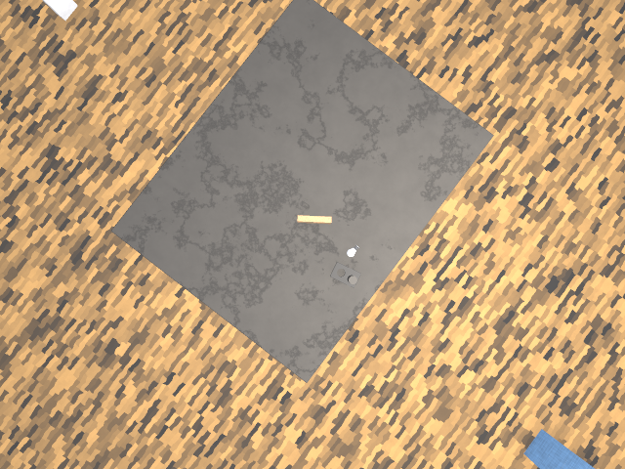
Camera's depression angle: 87°
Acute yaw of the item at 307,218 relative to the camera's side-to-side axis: 3°
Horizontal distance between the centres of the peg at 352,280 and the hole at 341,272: 3.2 centimetres
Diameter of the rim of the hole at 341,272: 2.1 centimetres
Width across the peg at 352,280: 2.1 centimetres
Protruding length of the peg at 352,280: 4.4 centimetres
